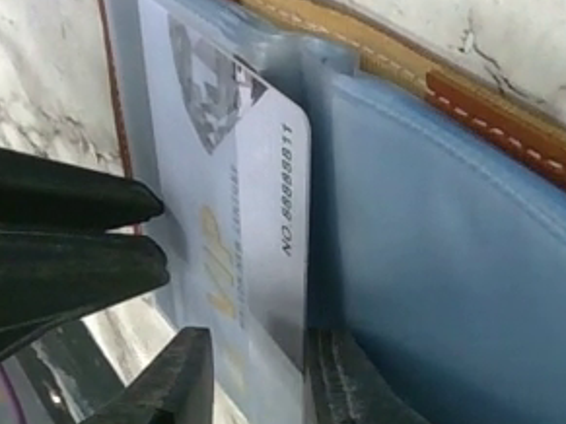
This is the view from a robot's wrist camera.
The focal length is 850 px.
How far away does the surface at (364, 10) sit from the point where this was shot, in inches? 4.8in
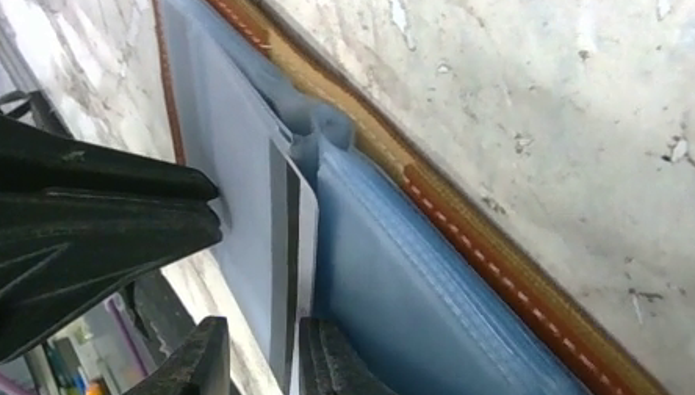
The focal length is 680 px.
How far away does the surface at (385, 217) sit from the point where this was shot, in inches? 4.5in
